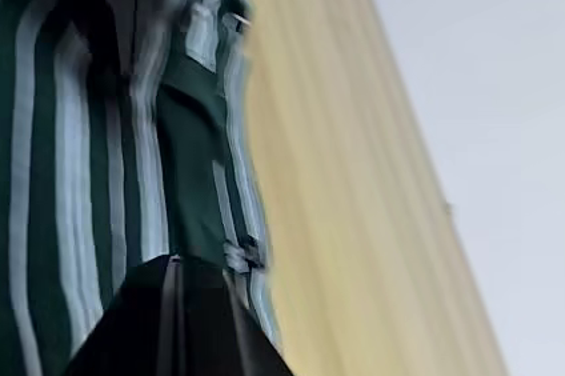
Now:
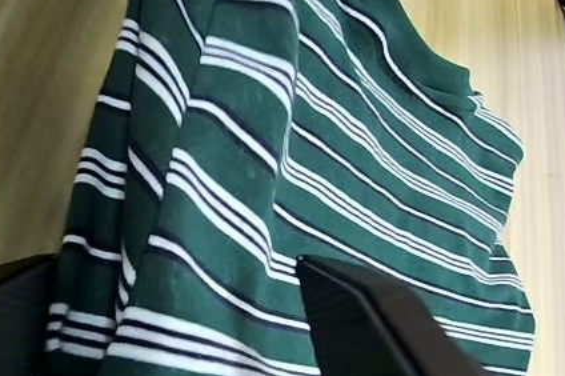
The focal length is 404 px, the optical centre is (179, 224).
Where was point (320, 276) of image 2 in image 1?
on the gripper
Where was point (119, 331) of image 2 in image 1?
moved
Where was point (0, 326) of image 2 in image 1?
on the gripper
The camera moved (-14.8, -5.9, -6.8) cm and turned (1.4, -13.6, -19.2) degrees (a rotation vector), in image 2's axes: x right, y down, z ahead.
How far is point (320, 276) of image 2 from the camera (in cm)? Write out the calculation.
Match in image 1: it moves with the camera, so can't triangulate
Depth ≈ 8.2 cm
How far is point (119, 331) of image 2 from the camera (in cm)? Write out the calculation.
Match in image 1: it moved, so can't triangulate
Depth ≈ 8.7 cm
